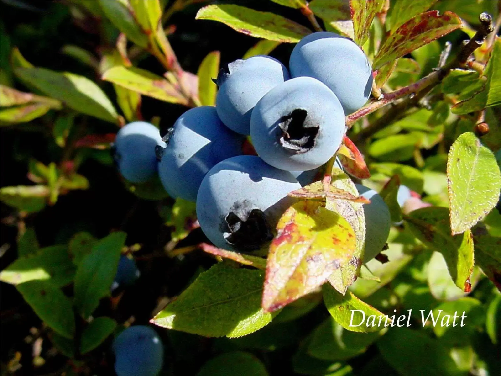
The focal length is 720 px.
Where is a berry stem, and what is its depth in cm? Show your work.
Pixel: (418, 85)
Edges: (352, 137), (493, 28)
Apparent size = √((493 − 352)² + (137 − 28)²) = 178 px
True size ≈ 2.0 cm
Distance from the camera = focal length × true size / apparent size = 720 × 2.0 / 178 = 8.1 cm
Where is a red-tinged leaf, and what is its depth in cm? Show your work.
Pixel: (357, 226)
Edges: (345, 173), (345, 293)
Apparent size = 293 − 173 = 120 px
True size ≈ 1.2 cm
Distance from the camera = focal length × true size / apparent size = 720 × 1.2 / 120 = 7.2 cm
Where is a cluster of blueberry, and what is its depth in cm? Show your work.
Pixel: (273, 130)
Edges: (169, 194), (369, 64)
Apparent size = √((369 − 169)² + (194 − 64)²) = 239 px
True size ≈ 2.4 cm
Distance from the camera = focal length × true size / apparent size = 720 × 2.4 / 239 = 7.2 cm
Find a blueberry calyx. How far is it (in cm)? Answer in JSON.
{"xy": [247, 230], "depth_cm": 6.8}
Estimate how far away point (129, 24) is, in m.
0.104
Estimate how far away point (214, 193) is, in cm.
7.0
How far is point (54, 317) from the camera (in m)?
0.097
